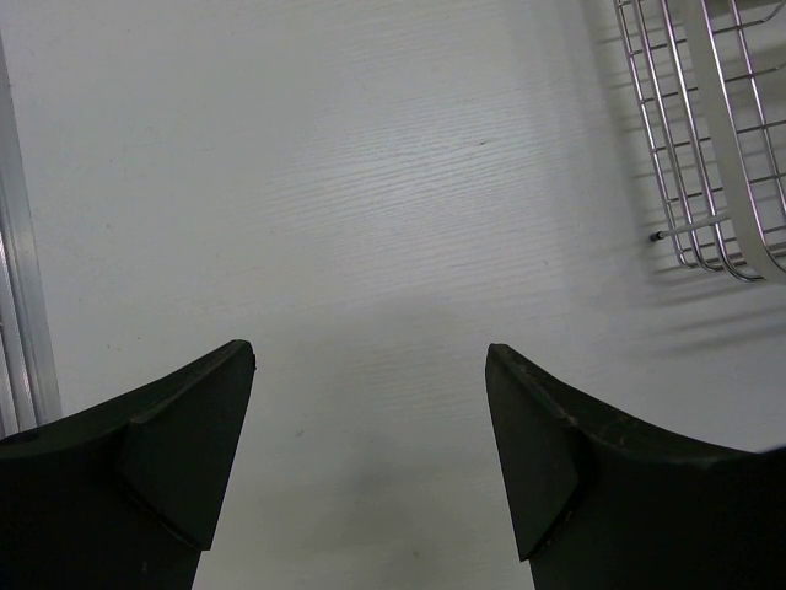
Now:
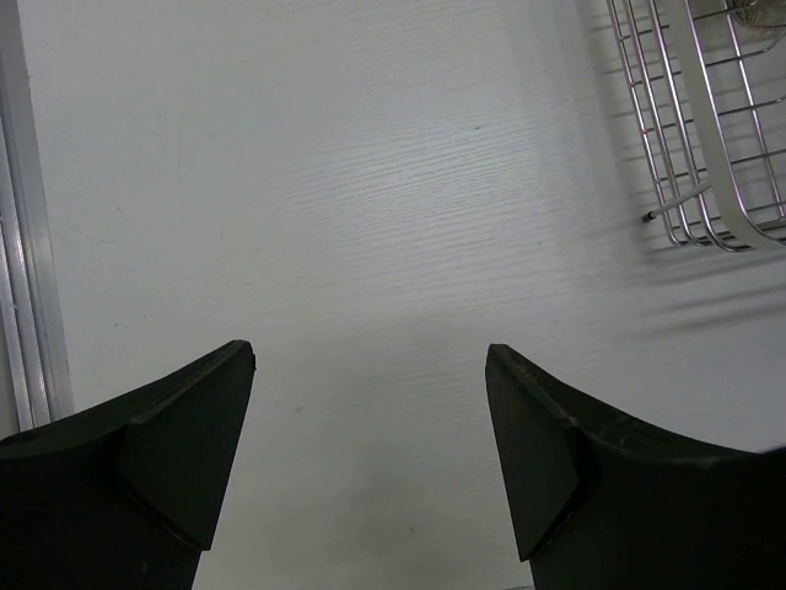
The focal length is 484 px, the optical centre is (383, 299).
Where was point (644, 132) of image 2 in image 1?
[654, 150]
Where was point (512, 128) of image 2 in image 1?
[518, 143]
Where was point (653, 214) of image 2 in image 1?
[662, 234]
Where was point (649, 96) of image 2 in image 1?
[660, 112]
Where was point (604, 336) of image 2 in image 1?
[611, 357]
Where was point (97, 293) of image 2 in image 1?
[88, 312]
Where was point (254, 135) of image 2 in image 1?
[251, 149]
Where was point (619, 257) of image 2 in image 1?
[626, 277]
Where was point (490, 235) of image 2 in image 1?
[495, 254]
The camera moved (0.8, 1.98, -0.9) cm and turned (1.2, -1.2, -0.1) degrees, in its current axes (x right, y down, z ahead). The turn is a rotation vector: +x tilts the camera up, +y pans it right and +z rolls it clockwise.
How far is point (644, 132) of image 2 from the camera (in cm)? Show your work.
In image 1: (654, 150)
Lens distortion: small
Without the rotation = (654, 150) rotated by (-1.2, 1.2, 0.1) degrees = (666, 160)
Disparity in y = 160 - 132 = 28 px
Pixels from centre = 160 - 299 = -139 px
Depth = (focal length * move down - pixels from centre * move ahead) / disparity = (484 * 1.98 - (-139) * (-0.9)) / 28 = (958.32 - 125.1) / 28 = 833.22 / 28 = 29.8 cm
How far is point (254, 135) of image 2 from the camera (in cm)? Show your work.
In image 1: (251, 149)
Lens distortion: small
Without the rotation = (251, 149) rotated by (-1.2, 1.2, 0.1) degrees = (263, 161)
Disparity in y = 161 - 135 = 26 px
Pixels from centre = 161 - 299 = -138 px
Depth = (focal length * move down - pixels from centre * move ahead) / disparity = (484 * 1.98 - (-138) * (-0.9)) / 26 = (958.32 - 124.2) / 26 = 834.12 / 26 = 32.1 cm
